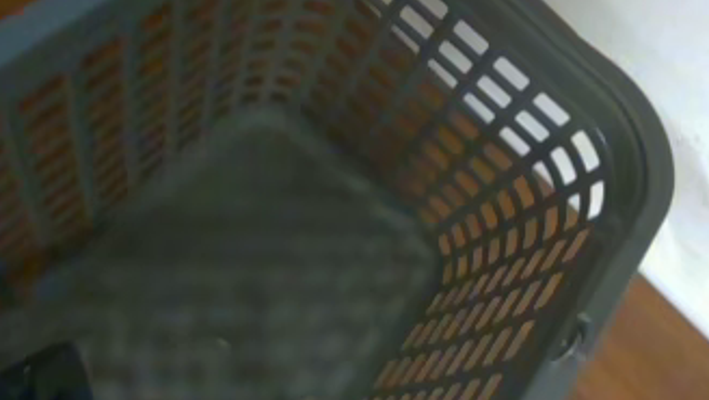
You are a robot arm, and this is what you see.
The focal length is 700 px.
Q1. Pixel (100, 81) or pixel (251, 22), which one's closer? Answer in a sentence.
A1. It looks like pixel (100, 81) is nearer.

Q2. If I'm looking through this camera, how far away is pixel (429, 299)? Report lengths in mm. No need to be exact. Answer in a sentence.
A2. I'd say 586mm.

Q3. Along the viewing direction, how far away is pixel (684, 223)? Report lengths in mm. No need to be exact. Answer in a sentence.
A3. That's 636mm.

